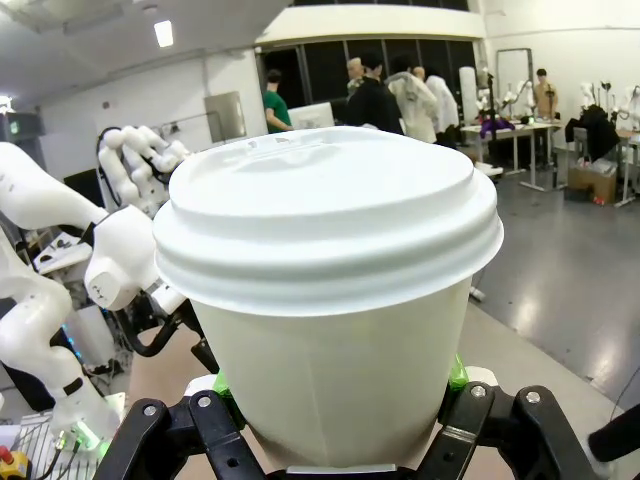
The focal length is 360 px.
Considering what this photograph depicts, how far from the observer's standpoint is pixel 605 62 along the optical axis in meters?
3.512

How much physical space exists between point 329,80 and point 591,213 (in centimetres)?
475.6

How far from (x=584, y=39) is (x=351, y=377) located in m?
6.248

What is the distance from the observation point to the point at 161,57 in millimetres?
4843

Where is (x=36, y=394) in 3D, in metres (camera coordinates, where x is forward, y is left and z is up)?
(1.721, 1.863, -0.959)

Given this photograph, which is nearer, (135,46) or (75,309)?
(75,309)

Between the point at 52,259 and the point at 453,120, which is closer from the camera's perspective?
the point at 52,259

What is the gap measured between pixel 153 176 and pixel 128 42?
229.9cm

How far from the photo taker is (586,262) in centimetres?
240.2

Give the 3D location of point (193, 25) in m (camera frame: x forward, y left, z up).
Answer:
(3.649, 1.535, 2.700)

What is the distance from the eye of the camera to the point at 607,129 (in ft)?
10.045

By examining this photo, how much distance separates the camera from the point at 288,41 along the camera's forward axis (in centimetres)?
555.3

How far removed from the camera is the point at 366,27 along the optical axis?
574.9 centimetres

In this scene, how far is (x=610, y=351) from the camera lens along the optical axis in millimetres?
1535

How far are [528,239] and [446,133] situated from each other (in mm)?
1763

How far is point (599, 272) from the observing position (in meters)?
2.241

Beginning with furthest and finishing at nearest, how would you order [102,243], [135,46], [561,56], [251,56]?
[251,56], [561,56], [135,46], [102,243]

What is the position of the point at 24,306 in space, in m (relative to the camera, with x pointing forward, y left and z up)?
(0.574, 0.619, -0.122)

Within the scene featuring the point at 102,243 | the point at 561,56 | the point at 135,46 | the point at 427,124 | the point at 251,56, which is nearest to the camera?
the point at 102,243

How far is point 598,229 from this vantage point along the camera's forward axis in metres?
2.864

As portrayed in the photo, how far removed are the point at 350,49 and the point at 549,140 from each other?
3753 mm

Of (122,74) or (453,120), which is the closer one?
(453,120)

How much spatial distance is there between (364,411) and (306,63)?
661.0cm
